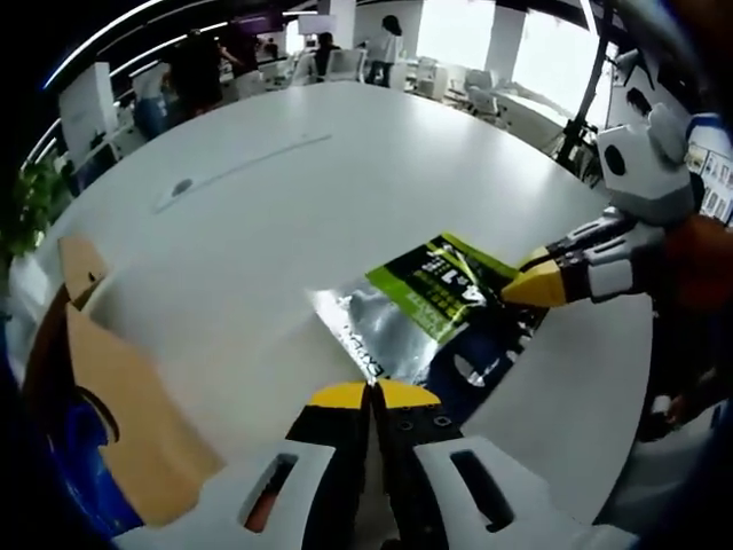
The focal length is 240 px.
1. What's the depth to the white table at (298, 229)? In centimetres, please. A rough figure will do. Just the number.
20
2. From the camera, how far is the soft packet at (441, 292)? In centimetres, please. A rough figure will do. Just the number.
17
3. From the viewpoint of this shot, is the spot at (428, 107) under 80 centimeters away?
Yes
